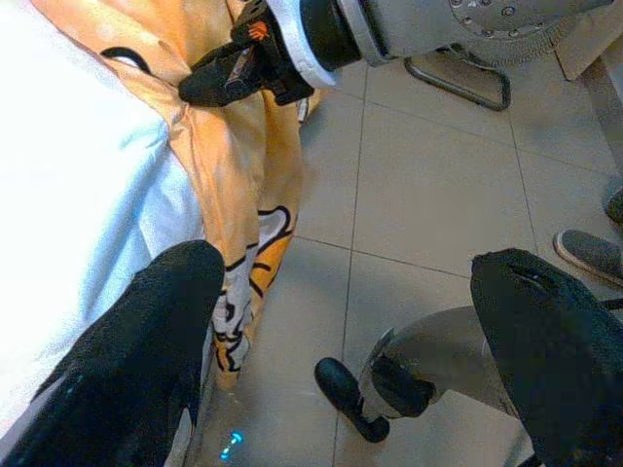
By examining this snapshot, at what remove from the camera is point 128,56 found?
25.1 cm

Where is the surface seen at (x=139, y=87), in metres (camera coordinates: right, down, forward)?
(-0.111, -0.094, 0.250)

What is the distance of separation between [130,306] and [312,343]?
76.7 centimetres

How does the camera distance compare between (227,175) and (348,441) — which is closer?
(227,175)

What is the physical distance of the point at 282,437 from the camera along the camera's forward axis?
0.717 metres

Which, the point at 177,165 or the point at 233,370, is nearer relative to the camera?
the point at 177,165

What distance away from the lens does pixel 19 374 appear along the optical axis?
17.0cm

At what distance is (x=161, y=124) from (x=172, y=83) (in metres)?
0.035

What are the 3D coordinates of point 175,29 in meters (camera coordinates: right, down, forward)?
(-0.093, -0.138, 0.265)

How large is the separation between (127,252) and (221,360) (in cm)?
23.1

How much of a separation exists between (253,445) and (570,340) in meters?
0.741

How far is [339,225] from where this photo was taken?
94.2 centimetres

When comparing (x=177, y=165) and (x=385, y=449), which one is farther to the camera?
(x=385, y=449)

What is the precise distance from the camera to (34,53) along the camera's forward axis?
9.63 inches

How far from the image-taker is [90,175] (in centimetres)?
22.0

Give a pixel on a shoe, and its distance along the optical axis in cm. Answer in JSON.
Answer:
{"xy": [588, 259], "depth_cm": 104.9}

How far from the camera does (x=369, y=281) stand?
2.946ft

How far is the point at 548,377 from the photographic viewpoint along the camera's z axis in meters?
0.070
